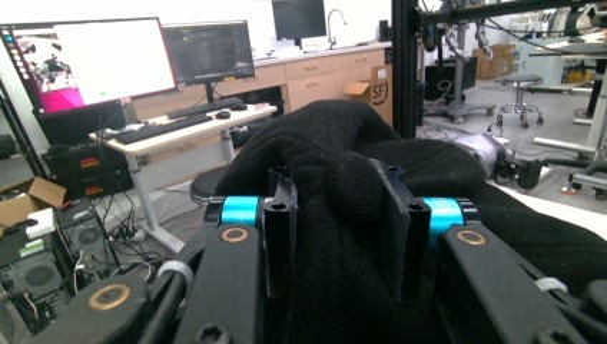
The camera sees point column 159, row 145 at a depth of 1.3 metres.
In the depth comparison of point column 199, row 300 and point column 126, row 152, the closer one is point column 199, row 300.
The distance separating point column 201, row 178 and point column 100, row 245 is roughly 0.6 metres.
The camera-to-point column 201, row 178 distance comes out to 1.3 metres.
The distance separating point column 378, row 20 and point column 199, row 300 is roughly 4.3 metres.
